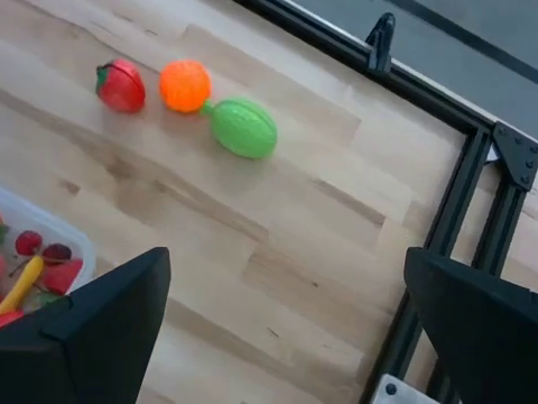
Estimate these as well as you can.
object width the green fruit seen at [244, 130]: 59 millimetres
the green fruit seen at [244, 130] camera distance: 346 millimetres
